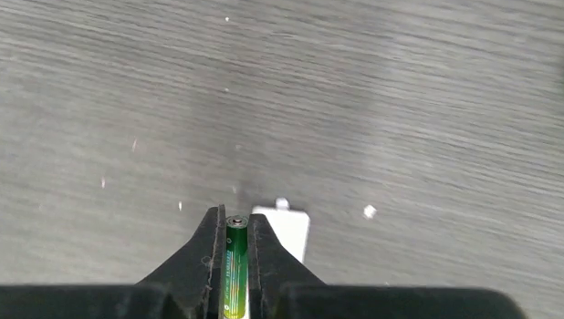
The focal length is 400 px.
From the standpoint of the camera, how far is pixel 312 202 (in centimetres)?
16.9

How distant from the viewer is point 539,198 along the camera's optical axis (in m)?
0.170

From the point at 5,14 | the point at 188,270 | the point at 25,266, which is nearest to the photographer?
the point at 188,270

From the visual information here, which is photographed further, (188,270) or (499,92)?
(499,92)

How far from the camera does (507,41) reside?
0.153 metres

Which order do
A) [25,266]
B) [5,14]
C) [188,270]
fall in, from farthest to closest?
[25,266], [5,14], [188,270]

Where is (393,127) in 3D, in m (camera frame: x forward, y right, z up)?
(0.161, 0.044, 0.013)

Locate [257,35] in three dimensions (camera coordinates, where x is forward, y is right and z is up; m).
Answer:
(0.150, -0.010, 0.047)

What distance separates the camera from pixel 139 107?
0.513 feet

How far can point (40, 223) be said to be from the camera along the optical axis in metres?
0.169

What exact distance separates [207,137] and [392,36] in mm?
80

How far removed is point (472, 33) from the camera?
0.499 ft

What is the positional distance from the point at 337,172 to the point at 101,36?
108 millimetres

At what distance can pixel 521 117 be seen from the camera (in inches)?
6.33

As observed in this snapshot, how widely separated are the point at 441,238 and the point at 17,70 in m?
0.190

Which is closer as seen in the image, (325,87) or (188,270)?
(188,270)

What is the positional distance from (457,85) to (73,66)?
5.89 inches

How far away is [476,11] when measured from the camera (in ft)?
0.493

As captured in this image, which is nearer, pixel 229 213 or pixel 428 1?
pixel 428 1

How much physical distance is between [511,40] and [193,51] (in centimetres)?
11.8

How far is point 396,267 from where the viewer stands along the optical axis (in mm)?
177

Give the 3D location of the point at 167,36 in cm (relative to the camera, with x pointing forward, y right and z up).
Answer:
(14.9, -4.4, 4.7)

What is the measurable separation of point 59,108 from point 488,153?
0.573 feet
